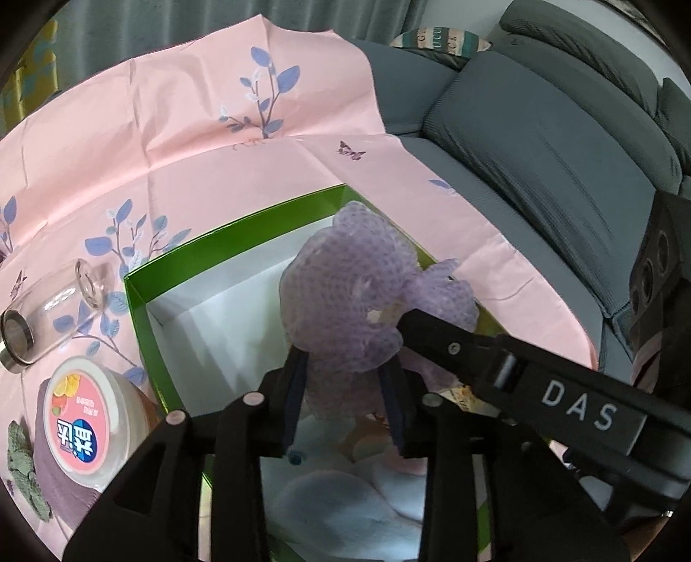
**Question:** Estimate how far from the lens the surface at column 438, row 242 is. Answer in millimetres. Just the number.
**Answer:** 328

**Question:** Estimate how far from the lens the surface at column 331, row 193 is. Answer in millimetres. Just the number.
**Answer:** 224

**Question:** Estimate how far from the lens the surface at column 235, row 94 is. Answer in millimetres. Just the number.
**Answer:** 326

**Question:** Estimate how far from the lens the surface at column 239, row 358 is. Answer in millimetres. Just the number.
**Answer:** 190

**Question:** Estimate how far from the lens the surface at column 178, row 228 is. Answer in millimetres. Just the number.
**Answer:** 247

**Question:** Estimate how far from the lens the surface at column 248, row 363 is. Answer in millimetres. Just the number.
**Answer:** 189

